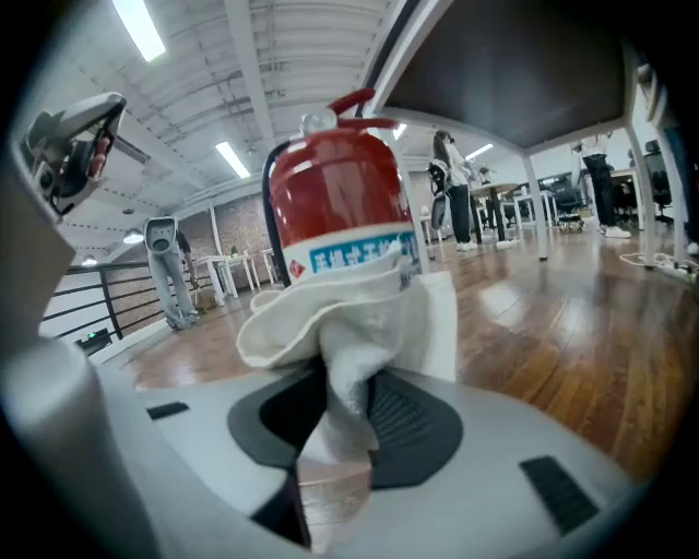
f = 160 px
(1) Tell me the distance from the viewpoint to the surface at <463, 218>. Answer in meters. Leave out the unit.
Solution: 1.60
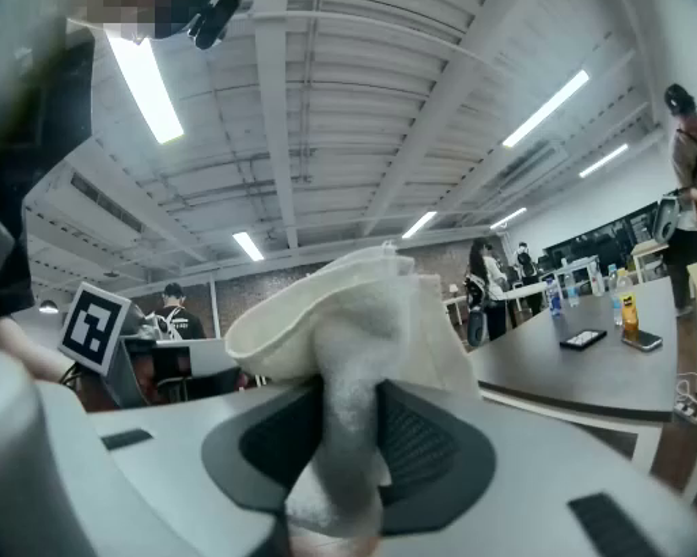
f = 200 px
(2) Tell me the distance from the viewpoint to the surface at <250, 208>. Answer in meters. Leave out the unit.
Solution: 2.95
